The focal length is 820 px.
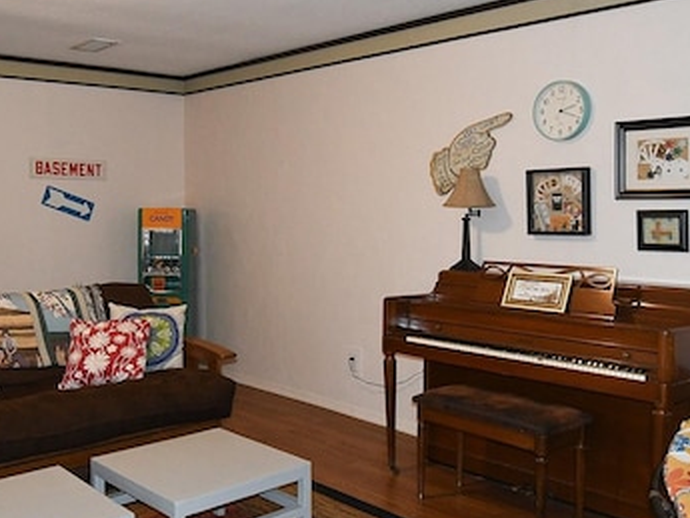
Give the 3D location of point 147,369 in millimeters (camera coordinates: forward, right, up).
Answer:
(3948, -965, -534)

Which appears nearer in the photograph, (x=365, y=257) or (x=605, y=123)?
(x=605, y=123)

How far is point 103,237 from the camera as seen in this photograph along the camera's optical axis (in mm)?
5996

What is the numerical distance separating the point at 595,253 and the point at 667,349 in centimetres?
93

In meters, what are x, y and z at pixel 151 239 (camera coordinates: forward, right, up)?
(5.96, -1.43, 0.15)

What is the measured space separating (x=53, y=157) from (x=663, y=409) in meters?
4.38

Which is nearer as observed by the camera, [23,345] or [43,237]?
[23,345]

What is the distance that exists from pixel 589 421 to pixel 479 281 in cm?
84

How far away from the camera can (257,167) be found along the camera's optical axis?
571 centimetres

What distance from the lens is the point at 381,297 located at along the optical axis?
4.86 meters

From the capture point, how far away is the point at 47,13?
4269 mm

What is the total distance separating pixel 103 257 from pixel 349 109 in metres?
2.29

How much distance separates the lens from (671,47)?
138 inches

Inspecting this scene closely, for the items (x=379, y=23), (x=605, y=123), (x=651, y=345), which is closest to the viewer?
(x=651, y=345)

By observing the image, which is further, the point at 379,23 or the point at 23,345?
the point at 379,23

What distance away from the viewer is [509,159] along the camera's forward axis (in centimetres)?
414

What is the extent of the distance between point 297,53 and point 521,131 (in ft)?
6.01

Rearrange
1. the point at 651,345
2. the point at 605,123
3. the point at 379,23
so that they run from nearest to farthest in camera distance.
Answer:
the point at 651,345 → the point at 605,123 → the point at 379,23

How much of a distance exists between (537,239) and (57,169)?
3.47m

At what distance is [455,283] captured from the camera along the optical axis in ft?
13.1

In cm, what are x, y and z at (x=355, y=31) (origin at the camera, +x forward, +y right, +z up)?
(475, 6, 134)

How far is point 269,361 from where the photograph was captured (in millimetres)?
5748

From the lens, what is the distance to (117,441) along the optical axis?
3.56m
